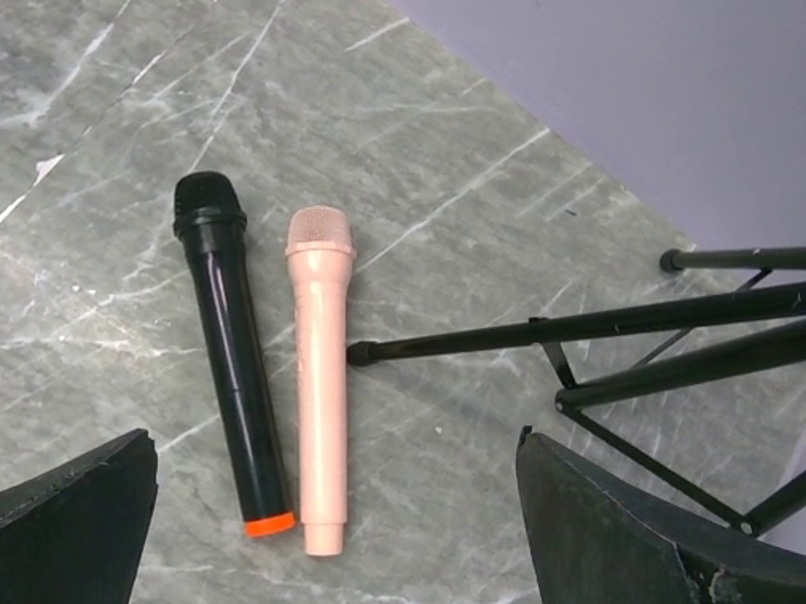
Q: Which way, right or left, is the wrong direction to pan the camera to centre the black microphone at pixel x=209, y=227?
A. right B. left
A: A
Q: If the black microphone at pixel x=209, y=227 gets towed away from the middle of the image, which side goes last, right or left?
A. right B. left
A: A
